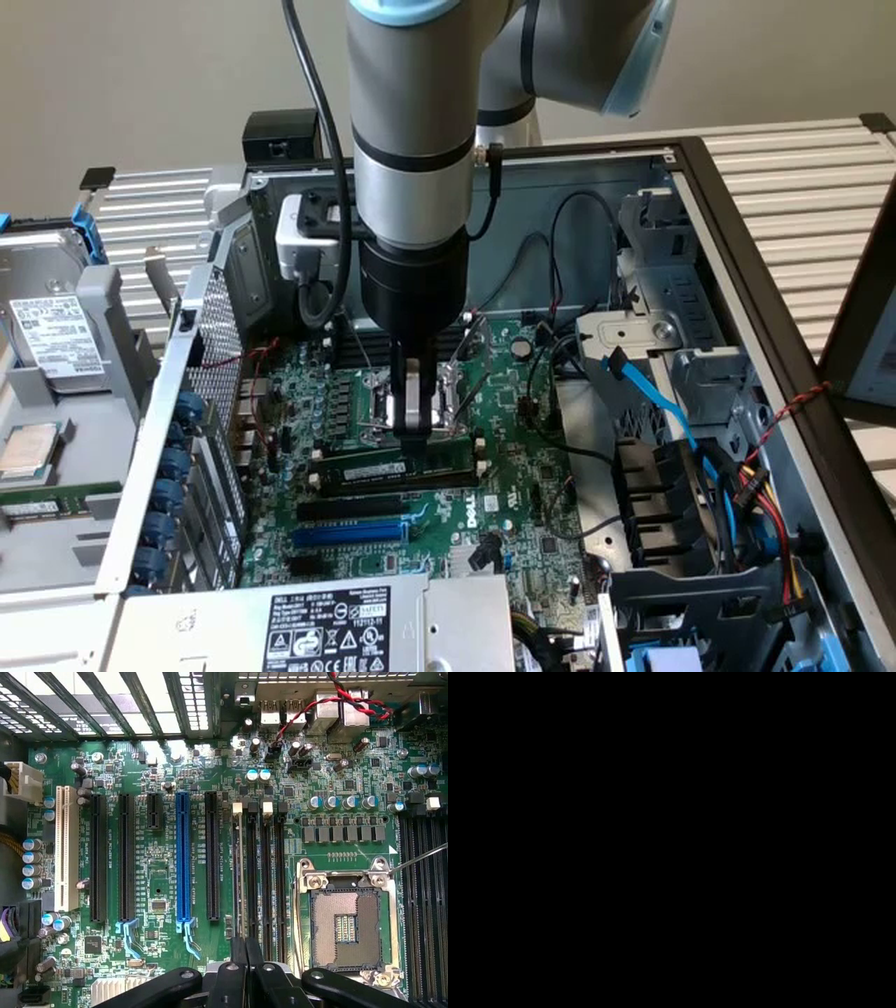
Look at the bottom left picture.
(1) What's the grasp width for the CPU socket at (346, 924)?
Solution: Close to 2.0 inches.
(2) Checking: how far is the CPU socket at (346, 924) from my camera right now?
Solution: It's 7.9 inches away.
